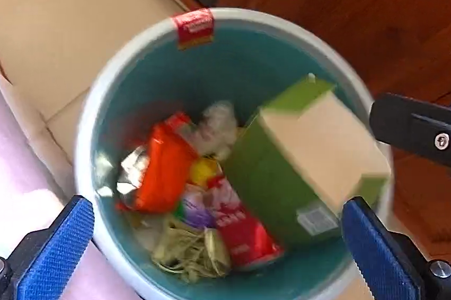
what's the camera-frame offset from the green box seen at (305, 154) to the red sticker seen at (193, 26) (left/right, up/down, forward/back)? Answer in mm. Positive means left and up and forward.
+70, +91, +55

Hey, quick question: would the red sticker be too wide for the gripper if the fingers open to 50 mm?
no

